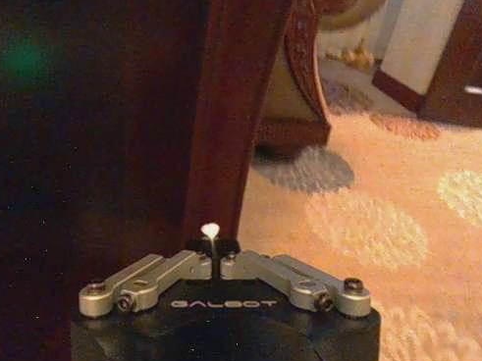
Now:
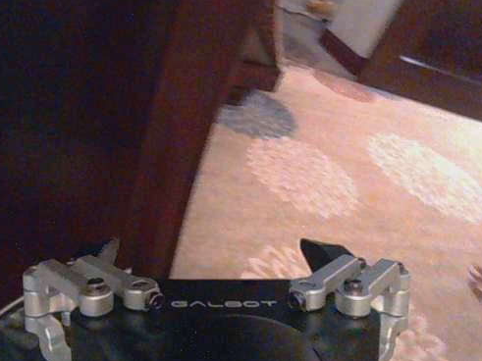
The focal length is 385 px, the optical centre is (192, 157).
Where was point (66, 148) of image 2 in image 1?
[121, 240]
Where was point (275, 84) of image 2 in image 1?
[327, 137]
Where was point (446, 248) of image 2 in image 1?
out of view
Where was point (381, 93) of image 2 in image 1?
[447, 127]
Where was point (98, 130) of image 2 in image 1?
[145, 223]
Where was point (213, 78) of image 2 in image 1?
[233, 171]
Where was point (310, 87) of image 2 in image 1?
[366, 133]
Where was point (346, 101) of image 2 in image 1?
[407, 142]
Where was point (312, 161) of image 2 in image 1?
[374, 210]
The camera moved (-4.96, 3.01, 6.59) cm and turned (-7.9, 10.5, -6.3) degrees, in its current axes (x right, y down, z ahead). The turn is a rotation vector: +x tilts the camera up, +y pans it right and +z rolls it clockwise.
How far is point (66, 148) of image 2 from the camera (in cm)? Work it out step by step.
Same point in image 1: (121, 240)
Lens distortion: small
Without the rotation = (121, 240) rotated by (7.9, -10.5, 6.3) degrees = (41, 176)
Shift in y = 176 - 148 = 28 px
Pixels from centre = 176 - 157 = 19 px
Depth = (focal length · move down - pixels from centre · move ahead) / shift = (385 · 3.01 - 19 · 6.59) / 28 = (1158.85 - 125.21) / 28 = 1033.64 / 28 = 36.9 cm
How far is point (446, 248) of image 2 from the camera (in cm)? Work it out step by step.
Same point in image 1: out of view, so can't triangulate
Depth by eye ≈ 99.5 cm
